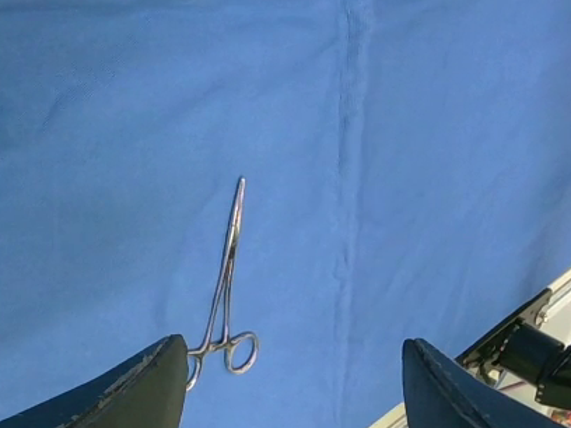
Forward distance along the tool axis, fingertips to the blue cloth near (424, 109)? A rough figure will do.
Estimated 0.23 metres.
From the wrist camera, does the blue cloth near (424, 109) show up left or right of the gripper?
Confirmed: right.
